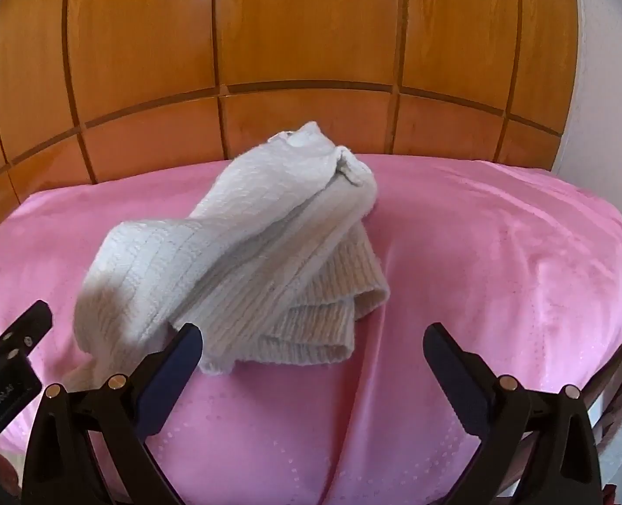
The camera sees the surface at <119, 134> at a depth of 44.0 centimeters.
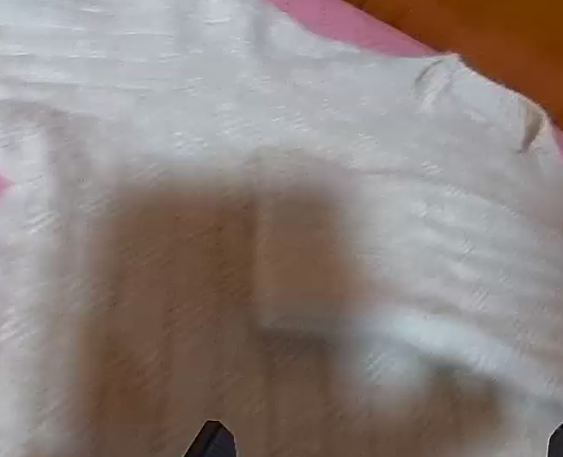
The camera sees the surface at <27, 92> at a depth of 19.2 centimeters.
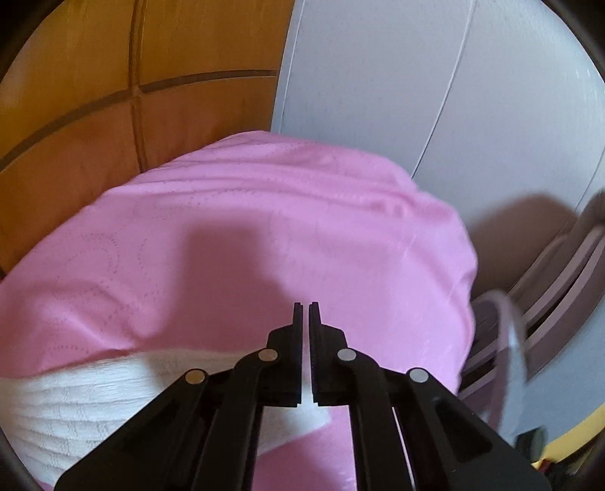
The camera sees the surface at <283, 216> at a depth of 24.8 centimeters.
